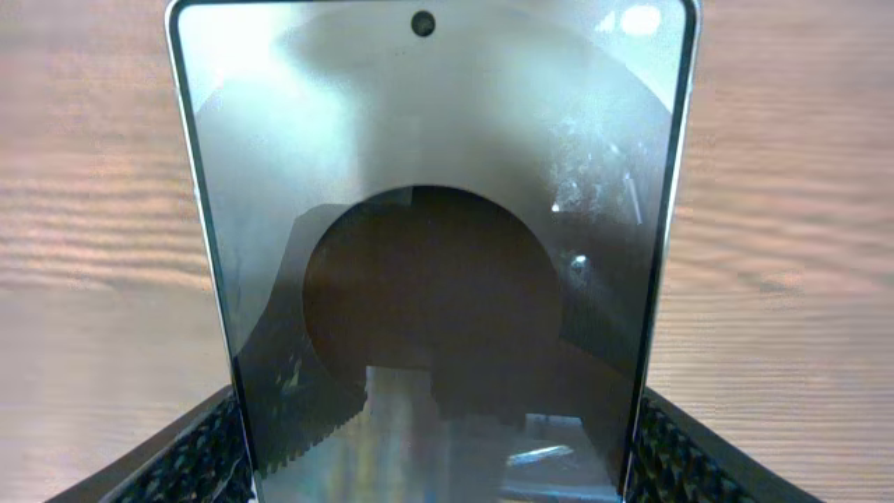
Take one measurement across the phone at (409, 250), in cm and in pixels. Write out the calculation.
Real span ≈ 7.6 cm
Edge pixels: (208, 250), (664, 250)
Apparent span = 664 − 208 = 456 px
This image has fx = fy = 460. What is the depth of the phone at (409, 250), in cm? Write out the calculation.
Depth = focal length × real span ÷ apparent span = 460 × 7.6 ÷ 456 = 7.7 cm
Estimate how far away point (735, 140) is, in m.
0.29
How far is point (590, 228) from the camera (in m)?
0.07
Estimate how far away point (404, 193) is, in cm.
7.3
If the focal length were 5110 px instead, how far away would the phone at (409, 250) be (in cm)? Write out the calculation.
Depth = focal length × real span ÷ apparent span = 5110 × 7.6 ÷ 456 = 85.2 cm
